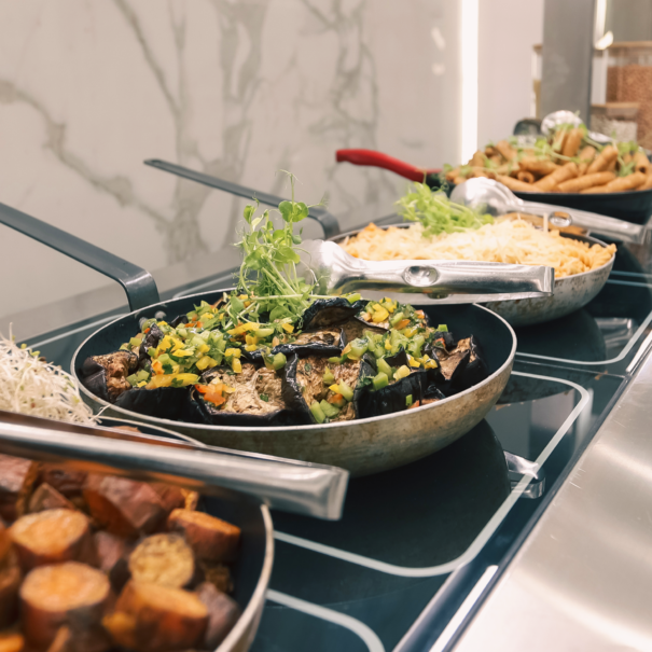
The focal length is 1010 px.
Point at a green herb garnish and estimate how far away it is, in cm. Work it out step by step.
Location: (438, 211)
Opposite edges: (398, 200), (491, 222)
Apparent span = √((491 - 398)² + (222 - 200)²) = 96 px
Physical span ≈ 9.2 cm
Depth = focal length · physical span / apparent span = 1010 · 9.2 / 96 = 96.8 cm
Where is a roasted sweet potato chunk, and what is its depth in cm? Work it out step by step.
Location: (61, 600)
Opposite edges: (23, 621), (107, 578)
Apparent span = √((107 - 23)² + (621 - 578)²) = 94 px
Physical span ≈ 4.2 cm
Depth = focal length · physical span / apparent span = 1010 · 4.2 / 94 = 45.1 cm
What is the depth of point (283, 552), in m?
0.574
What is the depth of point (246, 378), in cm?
63.5
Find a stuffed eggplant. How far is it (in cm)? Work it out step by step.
Location: (283, 349)
Opposite edges: (83, 365), (477, 343)
Apparent span = √((477 - 83)² + (365 - 343)²) = 395 px
Physical span ≈ 25.2 cm
Depth = focal length · physical span / apparent span = 1010 · 25.2 / 395 = 64.4 cm
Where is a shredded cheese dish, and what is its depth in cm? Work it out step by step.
Location: (483, 247)
Opposite edges: (341, 243), (614, 251)
Apparent span = √((614 - 341)² + (251 - 243)²) = 273 px
Physical span ≈ 24.0 cm
Depth = focal length · physical span / apparent span = 1010 · 24.0 / 273 = 88.8 cm
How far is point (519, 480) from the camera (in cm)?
62.3
